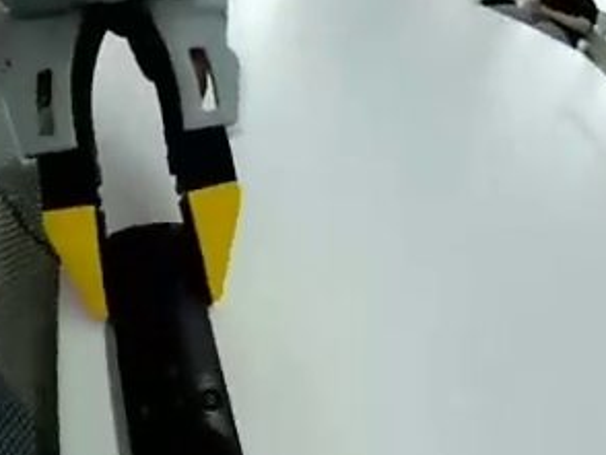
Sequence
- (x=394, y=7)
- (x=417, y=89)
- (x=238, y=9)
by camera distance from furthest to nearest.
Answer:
(x=394, y=7)
(x=238, y=9)
(x=417, y=89)

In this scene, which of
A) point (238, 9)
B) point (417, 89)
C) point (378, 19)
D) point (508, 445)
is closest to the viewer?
point (508, 445)

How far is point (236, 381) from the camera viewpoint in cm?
15.7

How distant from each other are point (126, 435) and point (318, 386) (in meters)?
0.077

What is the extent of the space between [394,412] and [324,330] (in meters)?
0.046

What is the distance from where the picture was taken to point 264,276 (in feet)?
0.637

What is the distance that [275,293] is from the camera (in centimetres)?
19.0

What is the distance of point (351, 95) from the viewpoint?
334 millimetres

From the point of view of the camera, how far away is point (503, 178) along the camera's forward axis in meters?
0.314

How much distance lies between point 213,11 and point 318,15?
1.163 ft

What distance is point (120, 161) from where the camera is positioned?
22.6 centimetres

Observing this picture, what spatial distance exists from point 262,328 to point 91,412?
77 millimetres

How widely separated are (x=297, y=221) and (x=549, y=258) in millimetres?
178

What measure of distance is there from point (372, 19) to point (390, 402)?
474 mm

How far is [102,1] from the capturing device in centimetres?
13.2

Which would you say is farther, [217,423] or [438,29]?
[438,29]

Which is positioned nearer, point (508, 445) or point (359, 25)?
point (508, 445)

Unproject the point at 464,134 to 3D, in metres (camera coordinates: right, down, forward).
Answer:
(0.136, -0.081, 0.342)

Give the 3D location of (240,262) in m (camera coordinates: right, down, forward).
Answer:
(-0.029, 0.016, 0.196)

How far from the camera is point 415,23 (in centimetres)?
54.5

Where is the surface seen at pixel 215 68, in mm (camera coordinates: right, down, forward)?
(-30, -62, 158)

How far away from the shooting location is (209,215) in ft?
0.555

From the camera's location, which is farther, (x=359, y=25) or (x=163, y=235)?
(x=359, y=25)
